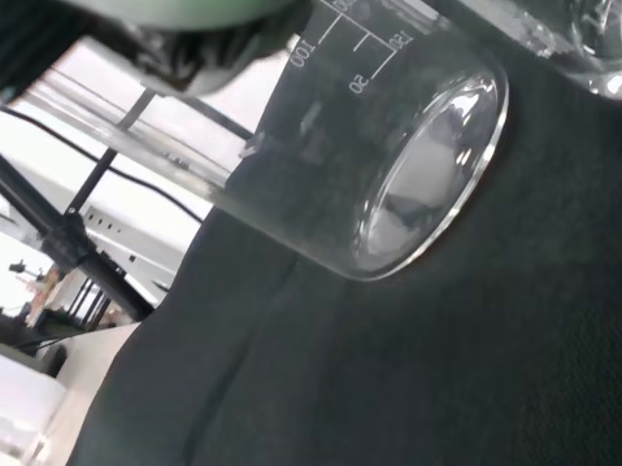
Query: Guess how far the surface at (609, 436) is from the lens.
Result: 0.094 m
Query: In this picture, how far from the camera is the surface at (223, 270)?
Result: 0.351 m
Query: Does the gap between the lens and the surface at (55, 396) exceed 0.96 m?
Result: no
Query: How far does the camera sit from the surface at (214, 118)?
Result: 0.185 m
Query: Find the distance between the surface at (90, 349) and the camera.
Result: 0.732 m
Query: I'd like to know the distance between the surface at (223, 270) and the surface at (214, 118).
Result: 0.172 m
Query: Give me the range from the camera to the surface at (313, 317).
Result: 0.211 m
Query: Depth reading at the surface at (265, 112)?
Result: 0.193 m
